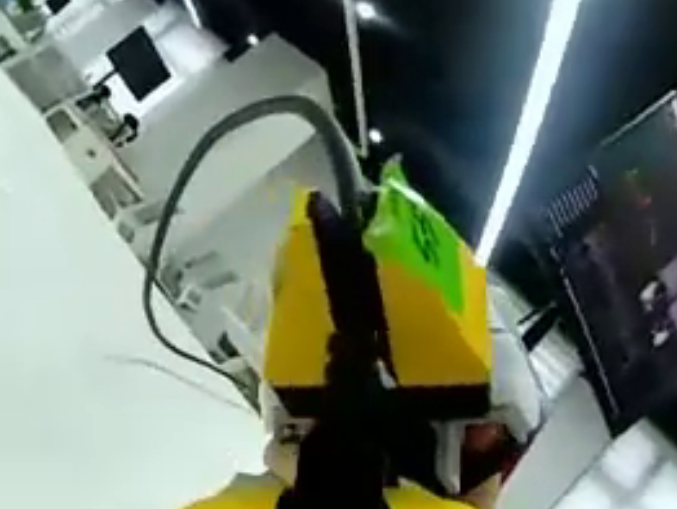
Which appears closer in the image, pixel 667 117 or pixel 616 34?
pixel 667 117

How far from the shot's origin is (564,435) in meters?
4.185

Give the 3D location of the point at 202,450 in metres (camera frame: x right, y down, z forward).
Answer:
(-0.110, 0.162, 0.418)

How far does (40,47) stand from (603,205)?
95.85 inches

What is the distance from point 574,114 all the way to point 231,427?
300.1 centimetres

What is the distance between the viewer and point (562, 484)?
13.120 feet

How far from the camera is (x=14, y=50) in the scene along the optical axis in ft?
6.908

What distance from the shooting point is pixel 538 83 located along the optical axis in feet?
7.856

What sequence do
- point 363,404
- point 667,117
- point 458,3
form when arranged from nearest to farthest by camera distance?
1. point 363,404
2. point 667,117
3. point 458,3

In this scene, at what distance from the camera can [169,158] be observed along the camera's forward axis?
4.134 metres

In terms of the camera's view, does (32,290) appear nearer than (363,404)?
No

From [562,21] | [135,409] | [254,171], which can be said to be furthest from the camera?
[254,171]

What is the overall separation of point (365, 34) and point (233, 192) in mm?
1734

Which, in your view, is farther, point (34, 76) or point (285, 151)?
point (285, 151)

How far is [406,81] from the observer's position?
4.069 metres

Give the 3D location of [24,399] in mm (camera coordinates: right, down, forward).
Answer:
(-141, 68, 211)

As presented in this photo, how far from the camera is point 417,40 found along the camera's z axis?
3.637 m

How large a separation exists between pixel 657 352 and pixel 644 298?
0.158 metres

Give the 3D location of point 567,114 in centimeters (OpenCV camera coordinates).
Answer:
(139.3, -82.6, 302.3)

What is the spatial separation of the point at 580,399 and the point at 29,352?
4.811m

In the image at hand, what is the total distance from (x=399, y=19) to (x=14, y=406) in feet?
12.662

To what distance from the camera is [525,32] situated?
2848 millimetres

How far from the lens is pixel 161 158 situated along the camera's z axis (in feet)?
13.570
